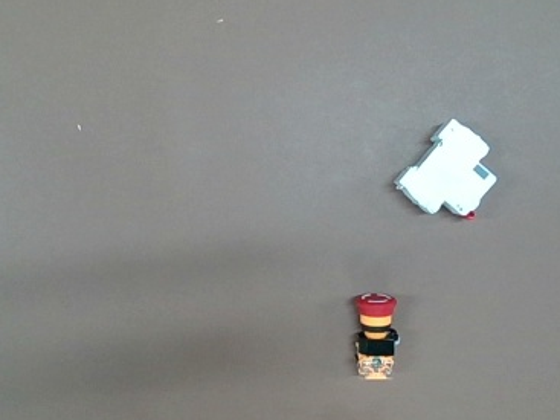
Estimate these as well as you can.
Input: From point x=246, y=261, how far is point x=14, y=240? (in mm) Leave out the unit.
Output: 230
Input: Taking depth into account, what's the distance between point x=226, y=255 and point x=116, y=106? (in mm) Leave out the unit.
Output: 176
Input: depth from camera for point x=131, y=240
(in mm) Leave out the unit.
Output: 576
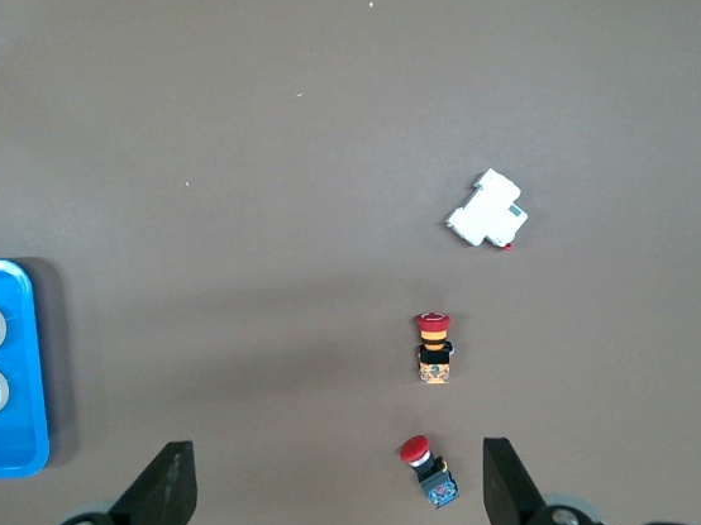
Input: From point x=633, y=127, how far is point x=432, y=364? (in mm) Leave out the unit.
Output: 352
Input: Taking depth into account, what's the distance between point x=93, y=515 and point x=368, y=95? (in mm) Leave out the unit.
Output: 518
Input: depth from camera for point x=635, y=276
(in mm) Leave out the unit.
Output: 550
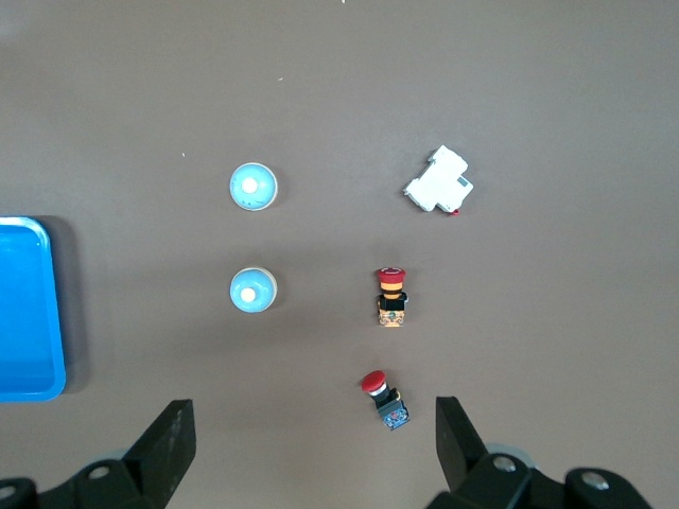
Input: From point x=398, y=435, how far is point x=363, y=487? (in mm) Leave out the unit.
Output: 100
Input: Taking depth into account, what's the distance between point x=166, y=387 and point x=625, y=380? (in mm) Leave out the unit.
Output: 671
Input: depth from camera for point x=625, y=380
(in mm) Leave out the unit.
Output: 586
